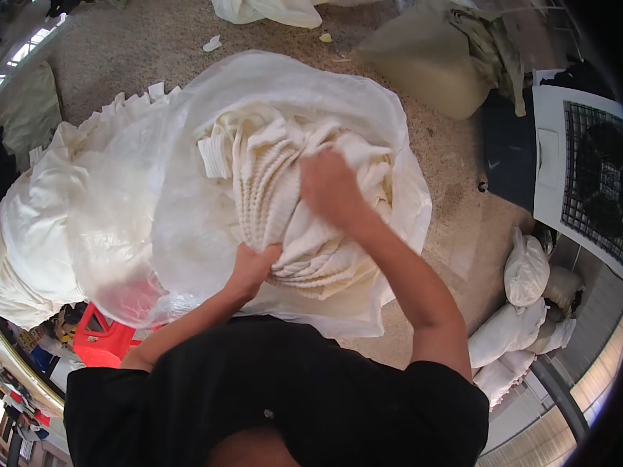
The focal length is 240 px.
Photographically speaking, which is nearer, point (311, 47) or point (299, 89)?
point (299, 89)

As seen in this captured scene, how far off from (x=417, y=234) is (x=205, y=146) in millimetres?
472

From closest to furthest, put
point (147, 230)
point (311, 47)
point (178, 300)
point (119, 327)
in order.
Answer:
point (147, 230) → point (178, 300) → point (119, 327) → point (311, 47)

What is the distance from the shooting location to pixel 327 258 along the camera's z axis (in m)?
0.349

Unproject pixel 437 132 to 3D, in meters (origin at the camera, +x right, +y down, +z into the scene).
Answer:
(0.664, -0.509, 1.021)

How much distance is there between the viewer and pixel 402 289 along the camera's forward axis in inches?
11.62

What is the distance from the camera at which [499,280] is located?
1623mm

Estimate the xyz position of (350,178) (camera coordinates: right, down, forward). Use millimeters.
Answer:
(53, -72, 308)

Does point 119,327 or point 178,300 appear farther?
point 119,327

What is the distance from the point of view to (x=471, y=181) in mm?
1168

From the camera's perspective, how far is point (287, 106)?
384mm

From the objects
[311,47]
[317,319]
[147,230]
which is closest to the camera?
[147,230]

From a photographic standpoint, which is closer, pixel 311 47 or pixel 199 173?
pixel 199 173

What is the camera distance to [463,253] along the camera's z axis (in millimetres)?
1356

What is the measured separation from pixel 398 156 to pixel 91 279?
24.21 inches

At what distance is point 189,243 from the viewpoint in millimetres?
424

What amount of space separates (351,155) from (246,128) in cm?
18.9

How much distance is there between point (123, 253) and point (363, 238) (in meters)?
0.407

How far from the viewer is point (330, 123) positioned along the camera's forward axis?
1.303 feet

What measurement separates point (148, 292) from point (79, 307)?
3.780 feet

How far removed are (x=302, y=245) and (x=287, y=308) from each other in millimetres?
207

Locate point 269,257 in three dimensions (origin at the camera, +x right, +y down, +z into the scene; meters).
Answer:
(-0.061, 0.036, 0.347)

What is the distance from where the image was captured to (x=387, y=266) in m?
0.300
